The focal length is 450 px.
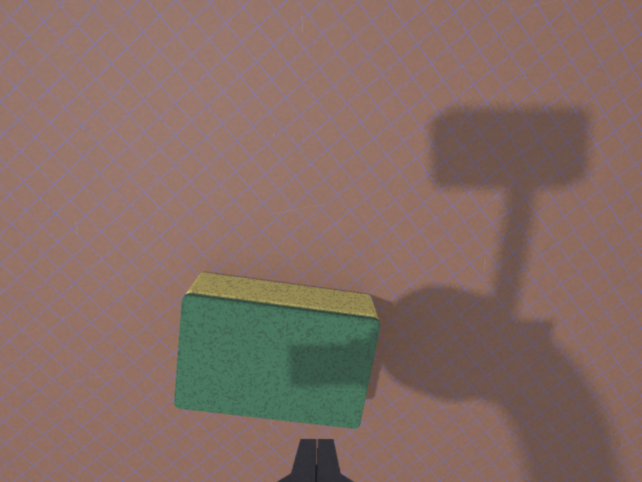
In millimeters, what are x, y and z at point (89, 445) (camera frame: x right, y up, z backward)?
(-161, -142, -311)

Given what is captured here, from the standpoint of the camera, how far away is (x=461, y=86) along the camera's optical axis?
0.25m

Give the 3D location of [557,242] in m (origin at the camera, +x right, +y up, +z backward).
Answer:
(0.148, -0.001, -0.278)

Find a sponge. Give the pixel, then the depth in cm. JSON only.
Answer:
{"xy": [275, 350], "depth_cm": 24.9}

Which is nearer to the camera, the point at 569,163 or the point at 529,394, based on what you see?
the point at 569,163

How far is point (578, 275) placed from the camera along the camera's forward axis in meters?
0.28

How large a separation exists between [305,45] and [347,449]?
0.27 m

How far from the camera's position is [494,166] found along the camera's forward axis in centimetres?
26.5

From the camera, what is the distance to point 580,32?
246 mm

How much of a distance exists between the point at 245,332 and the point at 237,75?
0.14m

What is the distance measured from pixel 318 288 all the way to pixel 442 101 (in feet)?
0.43

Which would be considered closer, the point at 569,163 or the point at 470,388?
the point at 569,163

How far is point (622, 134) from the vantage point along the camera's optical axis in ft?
0.86

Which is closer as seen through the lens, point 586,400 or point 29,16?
point 29,16

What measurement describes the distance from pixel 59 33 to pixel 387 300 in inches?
9.52

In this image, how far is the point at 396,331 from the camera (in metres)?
0.29

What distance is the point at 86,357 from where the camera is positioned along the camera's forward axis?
0.29 metres

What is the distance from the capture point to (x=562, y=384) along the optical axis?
1.004ft
